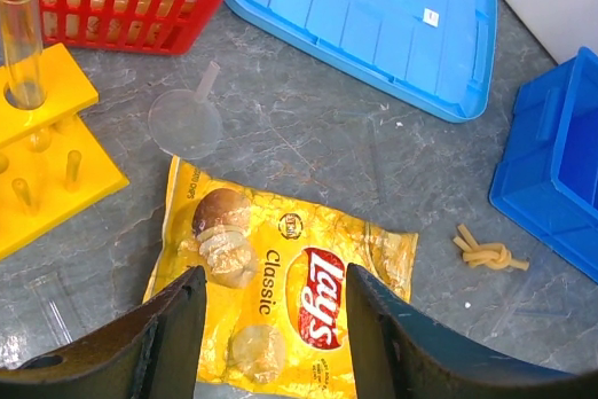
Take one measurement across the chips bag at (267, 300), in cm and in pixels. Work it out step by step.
Real size ≈ 16.1 cm
Edge pixels: (240, 387), (299, 201)
Apparent size = √((299 − 240)² + (387 − 201)²) = 195 px
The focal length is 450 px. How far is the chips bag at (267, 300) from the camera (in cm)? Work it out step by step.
Distance from the camera = focal length × real size / apparent size = 450 × 16.1 / 195 = 37.2 cm
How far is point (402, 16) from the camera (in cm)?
51.0
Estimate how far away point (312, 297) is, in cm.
37.9
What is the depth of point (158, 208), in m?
0.362
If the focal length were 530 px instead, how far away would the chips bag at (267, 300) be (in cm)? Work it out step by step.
Distance from the camera = focal length × real size / apparent size = 530 × 16.1 / 195 = 43.8 cm
